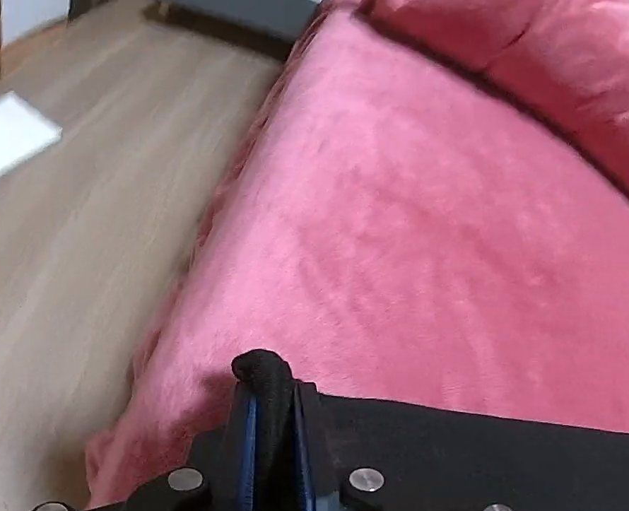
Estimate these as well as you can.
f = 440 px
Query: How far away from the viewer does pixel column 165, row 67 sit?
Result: 42.2 in
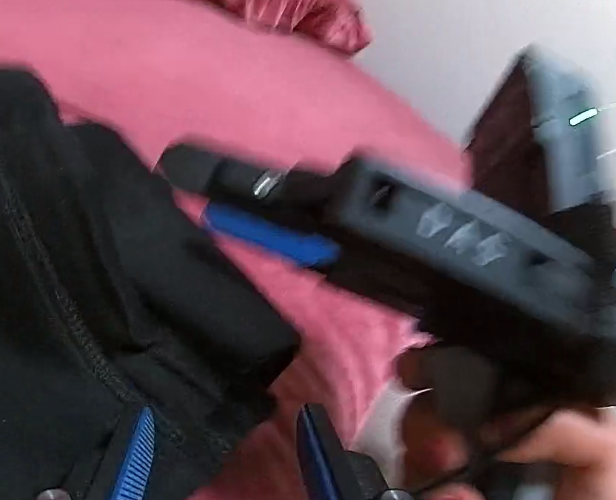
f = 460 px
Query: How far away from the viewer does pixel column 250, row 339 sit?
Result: 7.8 in
